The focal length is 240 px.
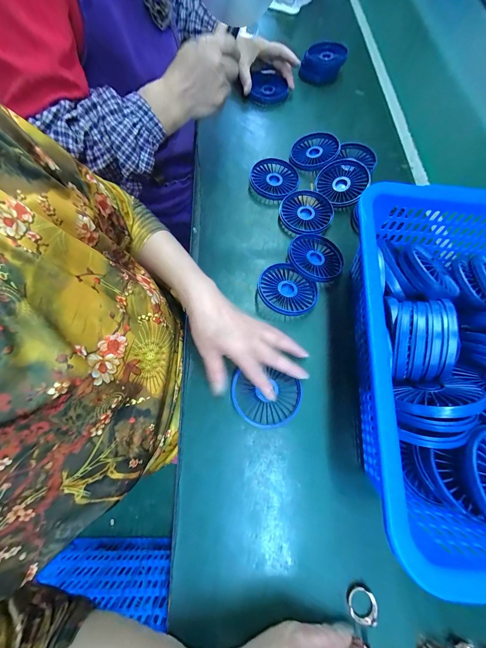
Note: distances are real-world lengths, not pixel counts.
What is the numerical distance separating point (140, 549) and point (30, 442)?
93.2 centimetres

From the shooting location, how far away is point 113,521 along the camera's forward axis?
0.84m

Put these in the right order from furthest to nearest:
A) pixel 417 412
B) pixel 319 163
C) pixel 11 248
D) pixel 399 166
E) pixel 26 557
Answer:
pixel 399 166, pixel 319 163, pixel 417 412, pixel 26 557, pixel 11 248

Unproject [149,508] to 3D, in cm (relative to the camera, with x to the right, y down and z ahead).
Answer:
(-35.6, 69.7, 89.1)

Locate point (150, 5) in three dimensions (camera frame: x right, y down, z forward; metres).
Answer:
(-0.145, -0.499, 0.369)

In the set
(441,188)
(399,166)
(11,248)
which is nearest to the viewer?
(11,248)

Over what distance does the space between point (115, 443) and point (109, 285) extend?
0.470 feet

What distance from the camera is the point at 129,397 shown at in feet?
0.75

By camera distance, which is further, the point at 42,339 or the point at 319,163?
the point at 319,163

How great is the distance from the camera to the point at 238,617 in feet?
0.76

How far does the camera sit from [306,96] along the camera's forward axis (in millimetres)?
507

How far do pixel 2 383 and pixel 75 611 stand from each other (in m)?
0.27

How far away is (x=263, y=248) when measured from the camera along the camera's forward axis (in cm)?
39.5

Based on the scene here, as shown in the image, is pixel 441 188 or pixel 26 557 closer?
pixel 26 557

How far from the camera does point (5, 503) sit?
152 millimetres

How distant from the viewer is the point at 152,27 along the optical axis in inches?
15.26

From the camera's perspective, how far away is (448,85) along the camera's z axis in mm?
590

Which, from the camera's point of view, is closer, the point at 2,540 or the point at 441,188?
the point at 2,540

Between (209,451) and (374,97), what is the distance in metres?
0.74

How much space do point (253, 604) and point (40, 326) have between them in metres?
0.32

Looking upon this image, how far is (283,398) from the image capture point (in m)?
0.30

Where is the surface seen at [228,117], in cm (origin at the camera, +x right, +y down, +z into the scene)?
(-3.1, -43.0, 48.9)

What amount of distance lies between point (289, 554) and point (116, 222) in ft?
1.37
